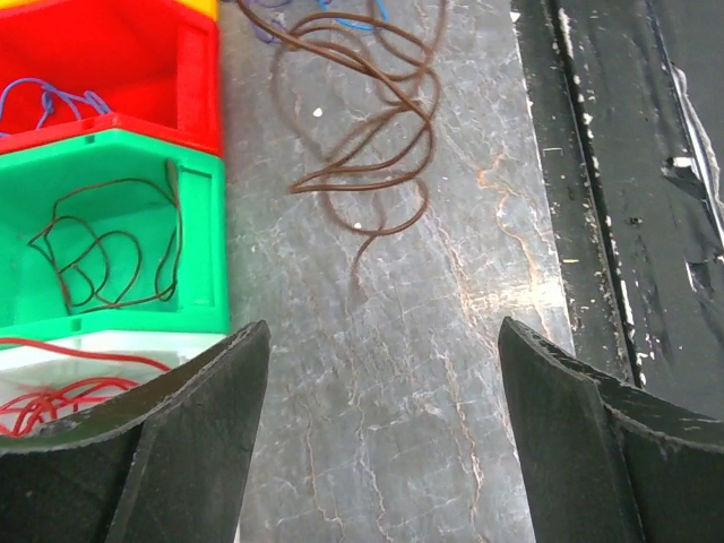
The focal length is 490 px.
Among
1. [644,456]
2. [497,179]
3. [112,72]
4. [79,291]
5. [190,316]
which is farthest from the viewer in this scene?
[112,72]

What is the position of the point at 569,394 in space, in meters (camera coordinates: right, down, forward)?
(0.040, 0.024, 0.092)

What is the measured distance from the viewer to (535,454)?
0.112 metres

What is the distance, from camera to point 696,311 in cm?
26.6

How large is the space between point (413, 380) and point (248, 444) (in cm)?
17.4

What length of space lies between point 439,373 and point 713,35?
0.292m

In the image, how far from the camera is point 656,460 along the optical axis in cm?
6.1

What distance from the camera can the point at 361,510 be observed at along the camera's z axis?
0.274 metres

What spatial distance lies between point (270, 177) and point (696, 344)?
0.290 m

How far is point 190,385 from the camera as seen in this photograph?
9.6cm

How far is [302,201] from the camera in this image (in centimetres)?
34.2

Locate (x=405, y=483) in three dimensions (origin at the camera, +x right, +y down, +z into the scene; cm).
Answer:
(2.5, 12.0, 27.3)

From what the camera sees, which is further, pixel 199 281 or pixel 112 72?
pixel 112 72

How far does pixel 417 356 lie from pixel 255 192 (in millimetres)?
165

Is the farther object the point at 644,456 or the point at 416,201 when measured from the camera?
the point at 416,201

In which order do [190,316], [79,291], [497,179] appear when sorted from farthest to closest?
[79,291] > [497,179] > [190,316]

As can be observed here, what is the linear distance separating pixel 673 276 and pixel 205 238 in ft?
0.925

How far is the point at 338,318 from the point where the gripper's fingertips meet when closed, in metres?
0.164

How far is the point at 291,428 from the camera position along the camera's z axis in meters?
0.297

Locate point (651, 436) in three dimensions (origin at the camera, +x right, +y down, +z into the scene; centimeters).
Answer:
(4.0, 2.3, 6.5)

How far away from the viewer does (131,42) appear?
1.219ft

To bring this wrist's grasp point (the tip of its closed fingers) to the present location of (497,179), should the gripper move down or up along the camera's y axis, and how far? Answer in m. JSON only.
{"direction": "up", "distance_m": 0.081}

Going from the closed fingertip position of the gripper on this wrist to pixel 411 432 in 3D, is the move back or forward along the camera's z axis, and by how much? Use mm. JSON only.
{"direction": "forward", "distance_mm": 132}

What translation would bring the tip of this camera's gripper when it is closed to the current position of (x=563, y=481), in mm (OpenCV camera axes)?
(33, 22, -55)

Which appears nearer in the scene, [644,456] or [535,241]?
[644,456]

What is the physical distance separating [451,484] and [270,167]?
9.54 inches

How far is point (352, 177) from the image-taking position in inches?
13.39
